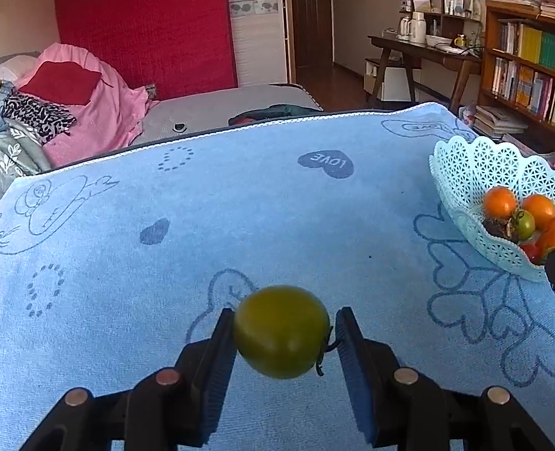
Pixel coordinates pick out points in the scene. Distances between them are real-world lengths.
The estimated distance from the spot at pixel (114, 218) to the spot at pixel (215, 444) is 10.1 inches.
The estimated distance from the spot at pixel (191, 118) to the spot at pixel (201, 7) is 63.1 inches.
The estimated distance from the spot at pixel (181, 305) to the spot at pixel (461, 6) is 93.2 inches.
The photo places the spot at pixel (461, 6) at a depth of 57.7 inches.
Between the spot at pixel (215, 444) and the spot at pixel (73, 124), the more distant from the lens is the spot at pixel (73, 124).
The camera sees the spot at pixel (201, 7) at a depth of 92.6 inches.
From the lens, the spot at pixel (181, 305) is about 9.1 inches away.
